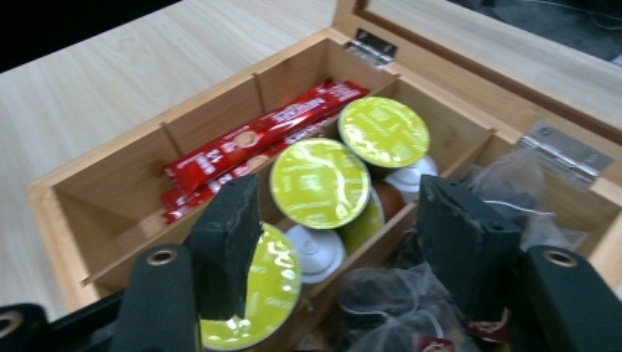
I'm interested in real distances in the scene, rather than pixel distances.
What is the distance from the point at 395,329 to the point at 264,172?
0.327ft

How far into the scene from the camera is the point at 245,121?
0.786ft

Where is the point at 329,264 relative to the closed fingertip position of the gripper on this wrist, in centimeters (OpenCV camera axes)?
(0.1, 3.9, 5.0)

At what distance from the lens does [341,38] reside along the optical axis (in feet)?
0.79

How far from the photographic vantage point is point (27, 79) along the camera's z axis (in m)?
0.36

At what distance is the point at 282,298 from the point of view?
0.412 ft

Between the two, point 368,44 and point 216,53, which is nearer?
point 368,44

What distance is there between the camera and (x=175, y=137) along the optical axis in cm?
20.6

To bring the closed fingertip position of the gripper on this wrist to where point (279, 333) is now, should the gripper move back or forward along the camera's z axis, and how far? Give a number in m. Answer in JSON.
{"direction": "forward", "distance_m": 0.020}

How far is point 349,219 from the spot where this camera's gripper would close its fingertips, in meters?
0.06

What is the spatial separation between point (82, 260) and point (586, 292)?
0.591 feet

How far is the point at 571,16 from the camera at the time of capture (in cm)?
148.4

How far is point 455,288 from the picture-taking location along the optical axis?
0.07m

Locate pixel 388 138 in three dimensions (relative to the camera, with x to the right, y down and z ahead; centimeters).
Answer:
(4.4, -2.1, 18.2)

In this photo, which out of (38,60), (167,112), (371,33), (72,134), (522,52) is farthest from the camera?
(38,60)

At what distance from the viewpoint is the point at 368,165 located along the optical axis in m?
0.18

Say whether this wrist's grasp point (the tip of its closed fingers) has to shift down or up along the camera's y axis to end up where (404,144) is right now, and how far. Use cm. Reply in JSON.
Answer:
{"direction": "up", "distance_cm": 2.4}

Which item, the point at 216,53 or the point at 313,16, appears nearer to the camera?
the point at 216,53

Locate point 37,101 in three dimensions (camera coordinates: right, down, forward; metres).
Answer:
(-0.289, -0.078, 0.335)

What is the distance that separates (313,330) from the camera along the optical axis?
177 mm

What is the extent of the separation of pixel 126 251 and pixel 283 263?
0.471 feet

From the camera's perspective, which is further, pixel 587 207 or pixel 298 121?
pixel 298 121

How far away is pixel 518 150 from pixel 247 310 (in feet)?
0.49

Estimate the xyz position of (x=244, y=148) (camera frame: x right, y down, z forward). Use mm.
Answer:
(-42, -17, 202)

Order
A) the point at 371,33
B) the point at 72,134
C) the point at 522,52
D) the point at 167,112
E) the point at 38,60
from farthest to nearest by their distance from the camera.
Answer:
the point at 38,60 → the point at 522,52 → the point at 72,134 → the point at 371,33 → the point at 167,112

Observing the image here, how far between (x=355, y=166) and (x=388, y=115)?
0.04 m

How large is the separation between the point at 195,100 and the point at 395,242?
5.98 inches
